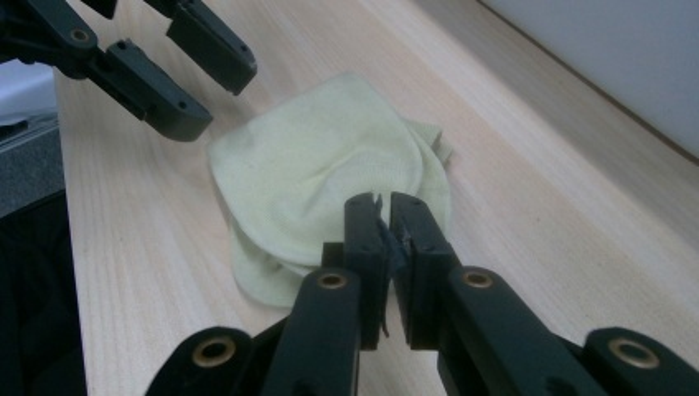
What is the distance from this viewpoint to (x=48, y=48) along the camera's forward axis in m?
0.12

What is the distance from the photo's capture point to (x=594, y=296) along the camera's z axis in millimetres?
124

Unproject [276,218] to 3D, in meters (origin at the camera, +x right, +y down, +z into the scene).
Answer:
(-0.025, 0.007, 0.123)

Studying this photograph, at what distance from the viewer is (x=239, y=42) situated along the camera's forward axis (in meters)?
0.16

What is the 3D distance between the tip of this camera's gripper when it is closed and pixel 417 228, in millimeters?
34

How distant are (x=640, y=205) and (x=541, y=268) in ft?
0.16

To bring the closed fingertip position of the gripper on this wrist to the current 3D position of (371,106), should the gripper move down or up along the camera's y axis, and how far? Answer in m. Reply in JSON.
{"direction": "up", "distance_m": 0.046}

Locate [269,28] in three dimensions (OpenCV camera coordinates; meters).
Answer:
(-0.049, -0.105, 0.222)

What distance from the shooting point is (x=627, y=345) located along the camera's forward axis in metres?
0.05

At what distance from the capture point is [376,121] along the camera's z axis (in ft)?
0.49

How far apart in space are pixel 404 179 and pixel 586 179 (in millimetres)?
85

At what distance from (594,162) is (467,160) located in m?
0.05

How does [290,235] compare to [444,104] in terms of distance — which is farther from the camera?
[444,104]

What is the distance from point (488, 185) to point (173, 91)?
132 mm

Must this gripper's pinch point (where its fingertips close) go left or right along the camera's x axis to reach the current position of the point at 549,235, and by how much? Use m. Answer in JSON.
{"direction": "right", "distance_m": 0.068}

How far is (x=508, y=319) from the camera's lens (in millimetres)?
55

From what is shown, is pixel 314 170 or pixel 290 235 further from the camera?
pixel 314 170

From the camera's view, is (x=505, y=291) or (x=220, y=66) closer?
(x=505, y=291)

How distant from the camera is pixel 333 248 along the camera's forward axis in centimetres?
8.0

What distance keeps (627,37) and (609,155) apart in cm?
4.6

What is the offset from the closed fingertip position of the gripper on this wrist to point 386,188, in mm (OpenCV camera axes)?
(3, -9, 3)

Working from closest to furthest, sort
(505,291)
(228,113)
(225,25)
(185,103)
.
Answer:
(505,291) → (185,103) → (225,25) → (228,113)

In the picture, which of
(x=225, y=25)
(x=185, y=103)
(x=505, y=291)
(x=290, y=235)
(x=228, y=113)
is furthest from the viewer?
(x=228, y=113)

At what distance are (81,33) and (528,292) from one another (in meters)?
0.18

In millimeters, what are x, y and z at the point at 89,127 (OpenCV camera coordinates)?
(-142, -38, 195)

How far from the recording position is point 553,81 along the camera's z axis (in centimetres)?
17.5

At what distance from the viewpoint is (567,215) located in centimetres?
14.0
